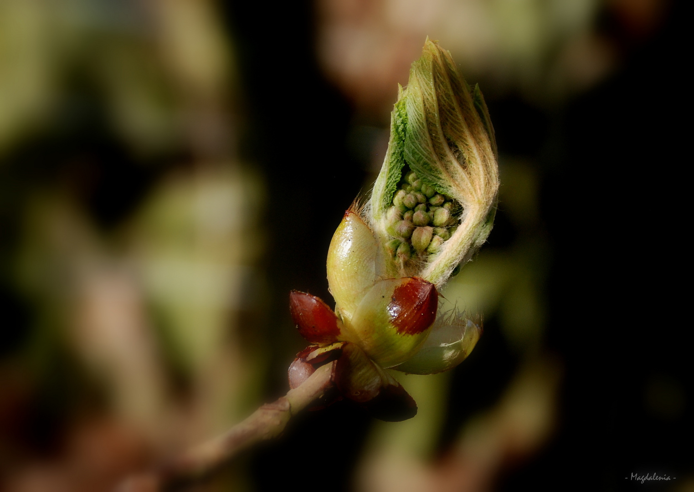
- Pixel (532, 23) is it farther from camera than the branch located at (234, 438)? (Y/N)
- Y
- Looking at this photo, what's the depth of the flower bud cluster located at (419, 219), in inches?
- 4.9 in
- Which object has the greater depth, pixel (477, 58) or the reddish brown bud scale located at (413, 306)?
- Pixel (477, 58)
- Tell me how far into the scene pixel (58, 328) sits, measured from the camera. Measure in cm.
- 10.3 cm
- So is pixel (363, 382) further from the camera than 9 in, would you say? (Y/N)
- N
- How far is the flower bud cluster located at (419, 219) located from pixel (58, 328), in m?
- 0.071 m
